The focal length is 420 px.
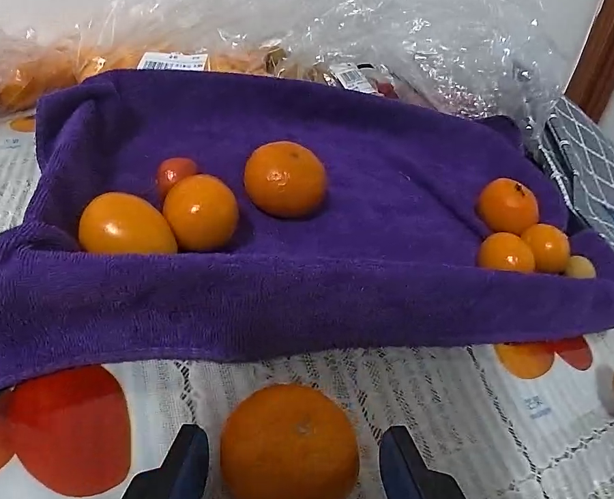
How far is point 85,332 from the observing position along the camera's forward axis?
0.395 ft

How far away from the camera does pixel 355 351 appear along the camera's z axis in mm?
163

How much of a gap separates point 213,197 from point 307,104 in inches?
6.67

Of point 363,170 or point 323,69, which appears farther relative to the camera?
point 323,69

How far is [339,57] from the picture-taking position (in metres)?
0.362

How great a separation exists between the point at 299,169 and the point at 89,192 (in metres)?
0.100

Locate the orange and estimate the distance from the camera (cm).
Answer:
(289,452), 9.6 cm

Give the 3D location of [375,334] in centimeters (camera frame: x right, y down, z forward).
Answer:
(2.7, 3.3, 16.1)

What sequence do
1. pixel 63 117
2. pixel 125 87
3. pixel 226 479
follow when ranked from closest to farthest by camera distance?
pixel 226 479 < pixel 63 117 < pixel 125 87

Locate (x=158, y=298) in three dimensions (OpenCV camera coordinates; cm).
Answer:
(-4.6, 1.4, 12.5)

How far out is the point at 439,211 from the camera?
263mm

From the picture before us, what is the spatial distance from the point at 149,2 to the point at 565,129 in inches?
17.40

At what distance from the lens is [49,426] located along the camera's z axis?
106 millimetres

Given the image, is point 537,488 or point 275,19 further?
point 275,19

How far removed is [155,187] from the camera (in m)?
0.210

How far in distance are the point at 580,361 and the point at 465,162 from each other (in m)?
0.200

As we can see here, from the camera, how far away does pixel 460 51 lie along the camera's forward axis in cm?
38.0

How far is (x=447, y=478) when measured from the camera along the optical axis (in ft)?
0.267
